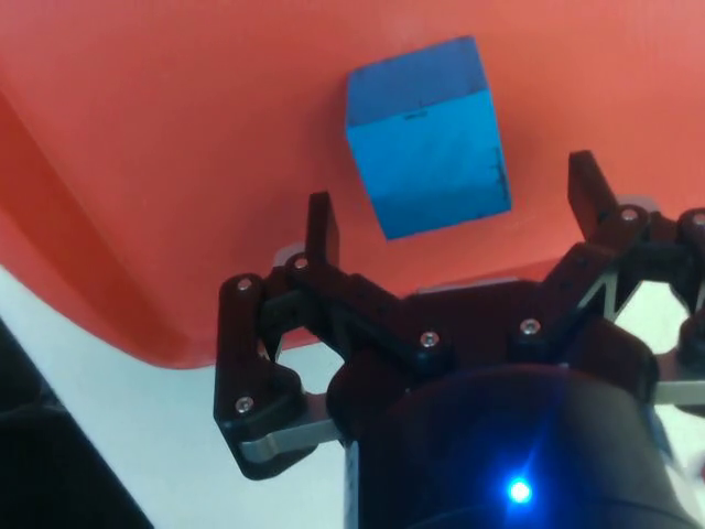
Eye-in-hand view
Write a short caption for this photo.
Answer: Robot gripper poised near a block
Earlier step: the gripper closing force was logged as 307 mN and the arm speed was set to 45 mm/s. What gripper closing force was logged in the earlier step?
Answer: The logged gripper closing force was 307 mN.
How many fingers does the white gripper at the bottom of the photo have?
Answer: The gripper isn't white; it is black, with two fingers visible.
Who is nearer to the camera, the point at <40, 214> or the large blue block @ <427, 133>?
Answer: The large blue block @ <427, 133>
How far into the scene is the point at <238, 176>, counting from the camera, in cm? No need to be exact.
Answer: 30 centimetres
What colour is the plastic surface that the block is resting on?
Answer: Red-orange
